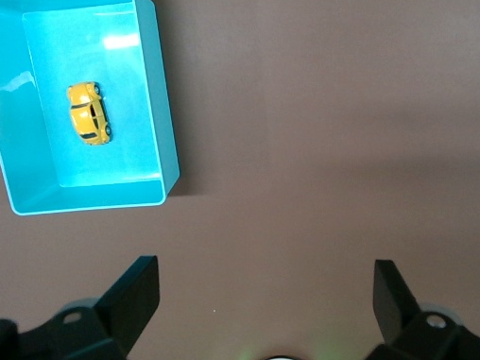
1. What's the physical length of the yellow car at 89,116? Measure in centimetres.
Approx. 10.2 cm
